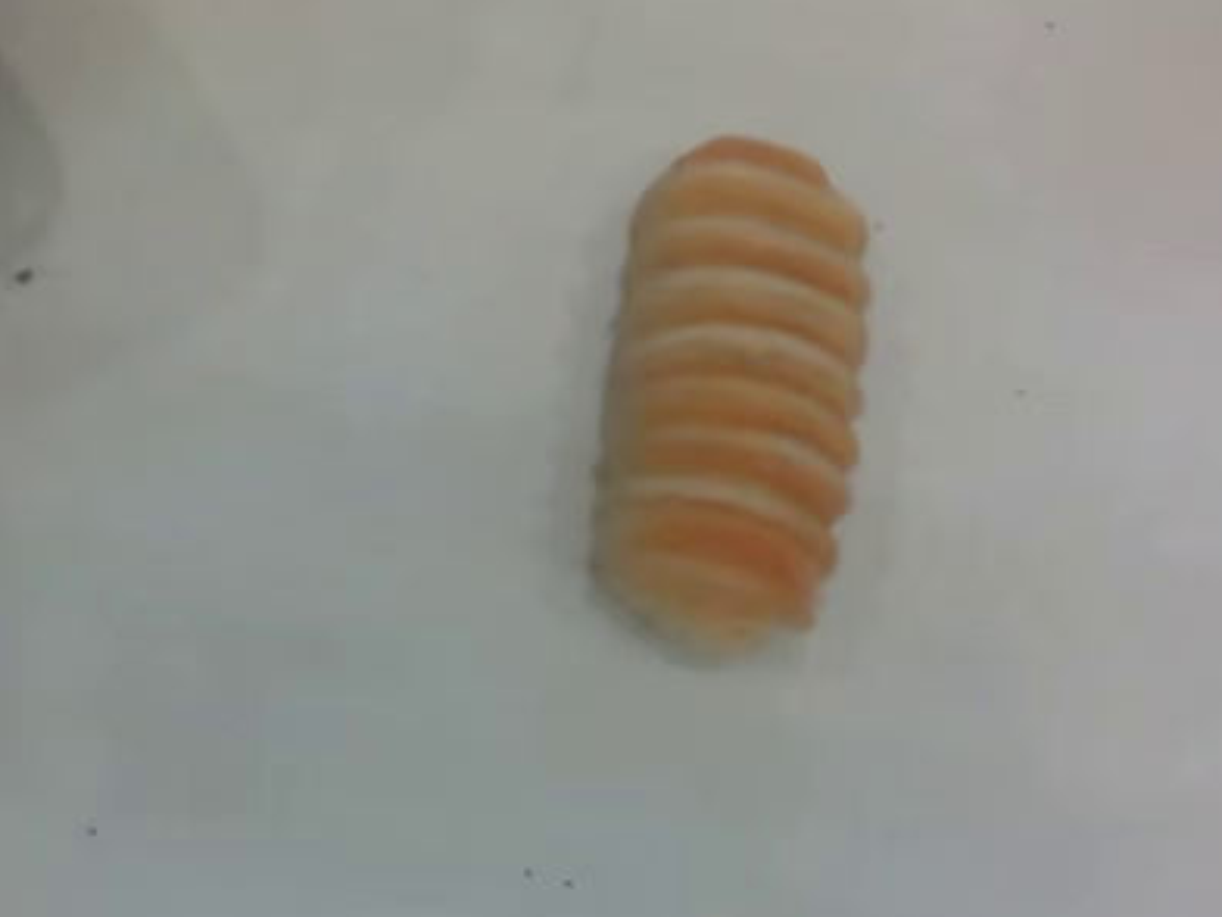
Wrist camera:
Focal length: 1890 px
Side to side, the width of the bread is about 0.062 m.
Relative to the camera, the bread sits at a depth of 0.462 m.
